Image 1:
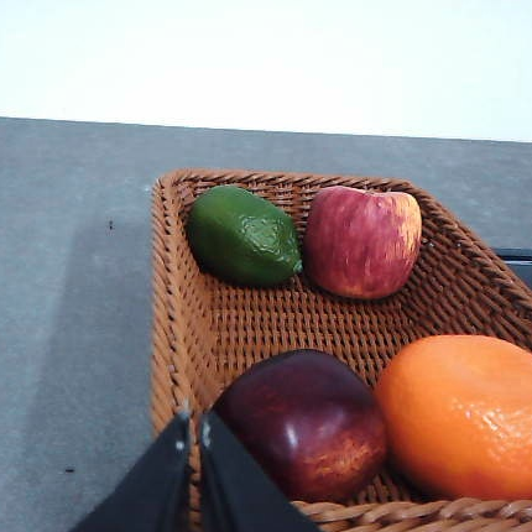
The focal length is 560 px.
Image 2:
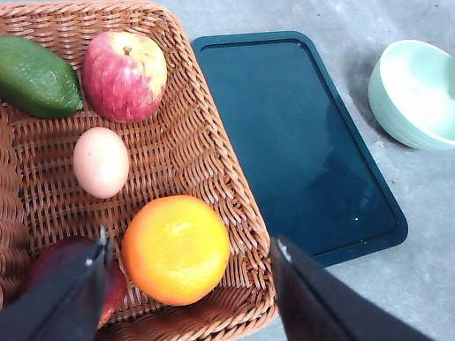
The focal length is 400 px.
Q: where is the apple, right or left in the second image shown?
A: left
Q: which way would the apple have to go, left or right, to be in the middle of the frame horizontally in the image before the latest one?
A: left
